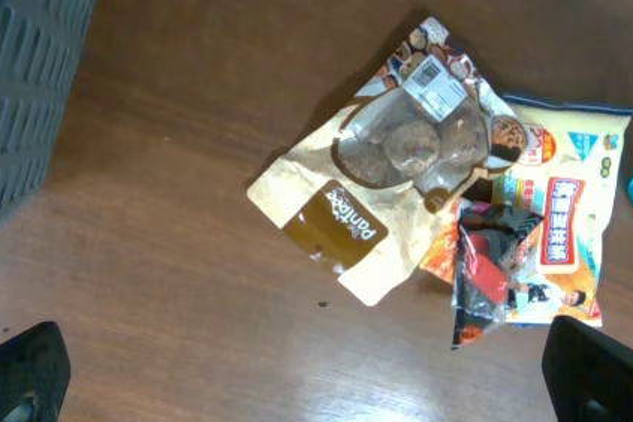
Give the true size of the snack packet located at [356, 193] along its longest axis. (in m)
~0.221m
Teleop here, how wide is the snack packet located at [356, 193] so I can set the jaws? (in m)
~0.138m
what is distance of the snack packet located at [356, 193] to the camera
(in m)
~0.417m
